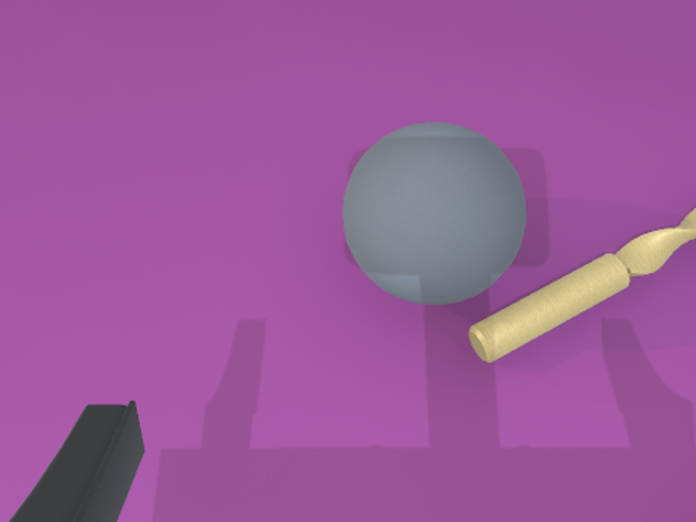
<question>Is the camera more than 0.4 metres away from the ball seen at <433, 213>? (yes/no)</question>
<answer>no</answer>
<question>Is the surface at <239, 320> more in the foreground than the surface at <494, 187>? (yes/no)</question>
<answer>no</answer>
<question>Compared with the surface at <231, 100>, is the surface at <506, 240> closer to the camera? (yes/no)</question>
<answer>yes</answer>
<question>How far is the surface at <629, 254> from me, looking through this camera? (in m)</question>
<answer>The surface at <629, 254> appears at a camera distance of 0.249 metres.</answer>
